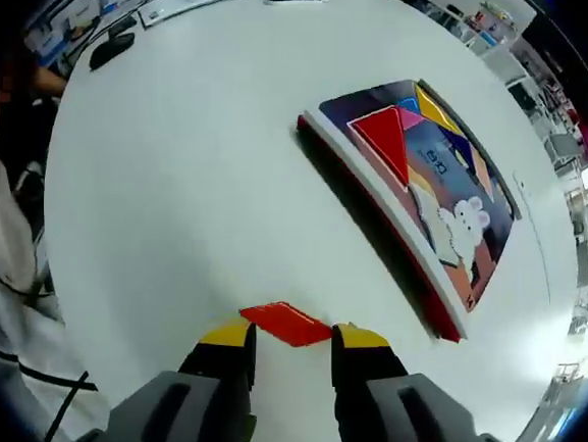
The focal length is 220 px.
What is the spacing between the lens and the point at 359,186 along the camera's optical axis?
5.28 inches

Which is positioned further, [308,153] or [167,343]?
[308,153]

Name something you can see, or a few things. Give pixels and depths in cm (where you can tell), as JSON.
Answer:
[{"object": "white table", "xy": [177, 193], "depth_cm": 13.7}, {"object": "red triangle", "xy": [383, 139], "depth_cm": 14.3}, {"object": "pattern sheet", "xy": [442, 218], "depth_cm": 12.9}, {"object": "mouse", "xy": [116, 48]}]

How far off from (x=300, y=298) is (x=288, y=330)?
2.1 centimetres

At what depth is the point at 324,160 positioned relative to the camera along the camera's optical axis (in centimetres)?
15.5

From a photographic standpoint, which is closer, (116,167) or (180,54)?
(116,167)

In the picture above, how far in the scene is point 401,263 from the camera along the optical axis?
140mm

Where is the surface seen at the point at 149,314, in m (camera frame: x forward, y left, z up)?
(0.113, 0.099, -0.064)

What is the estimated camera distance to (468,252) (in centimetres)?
12.4

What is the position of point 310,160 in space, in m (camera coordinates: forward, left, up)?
(0.154, -0.012, 0.044)

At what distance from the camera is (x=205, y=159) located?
5.74 inches

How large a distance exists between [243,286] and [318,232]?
0.059 m

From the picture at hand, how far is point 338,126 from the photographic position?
141 millimetres

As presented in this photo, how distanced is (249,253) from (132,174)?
11.9 cm

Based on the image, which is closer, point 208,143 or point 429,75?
point 208,143

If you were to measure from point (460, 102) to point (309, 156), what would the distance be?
0.916ft

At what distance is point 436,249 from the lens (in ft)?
0.398

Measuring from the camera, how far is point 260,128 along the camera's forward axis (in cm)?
15.7
